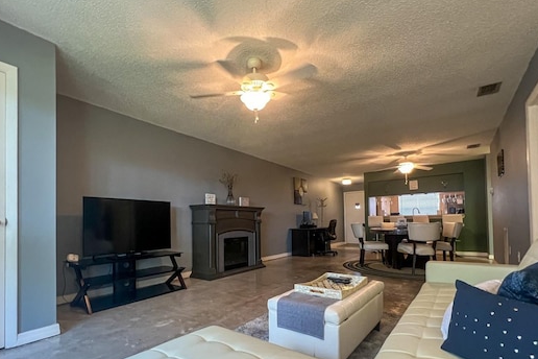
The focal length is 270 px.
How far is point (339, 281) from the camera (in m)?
2.36
